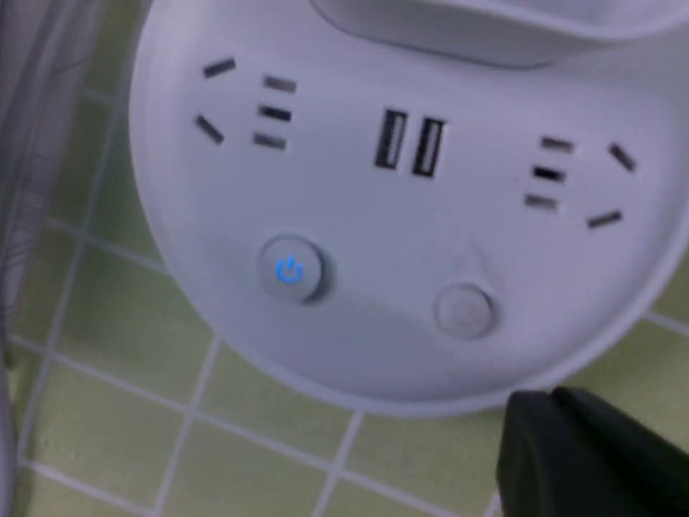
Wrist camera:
**Give me the depth of point 142,115. Give it in inches. Format: JSON**
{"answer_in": 6.1}

**Quick one: depth of point 125,95, in inches? Format: JSON**
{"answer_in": 7.1}

**is the camera less than 2 inches away from point 503,32
Format: JSON**
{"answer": false}

**What is the Euclidean distance between point 142,115 and point 503,32, in inches? Format: JSON**
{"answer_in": 3.4}

**What's the depth of point 110,109 in this frame, in inches? Format: JSON**
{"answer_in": 7.2}

**need distance point 72,85 to point 125,95
Give it in inches. Format: JSON**
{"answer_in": 0.6}

